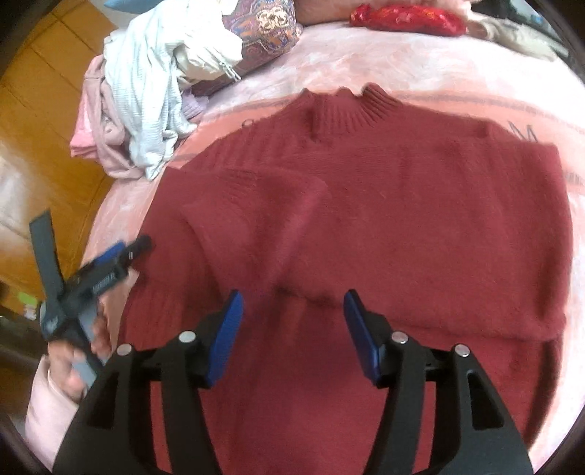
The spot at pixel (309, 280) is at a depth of 16.9 cm.
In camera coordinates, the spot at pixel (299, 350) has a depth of 15.0 cm.
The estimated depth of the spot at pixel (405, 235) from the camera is 14.8 cm.
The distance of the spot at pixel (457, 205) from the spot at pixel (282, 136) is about 19.9 cm.
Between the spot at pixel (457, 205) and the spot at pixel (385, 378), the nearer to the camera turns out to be the spot at pixel (385, 378).
